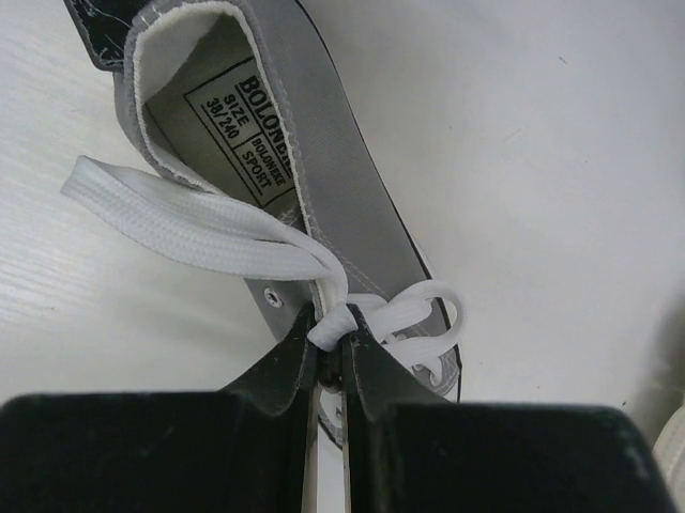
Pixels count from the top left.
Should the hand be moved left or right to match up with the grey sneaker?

Left

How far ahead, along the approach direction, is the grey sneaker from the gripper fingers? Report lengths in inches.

1.0 inches

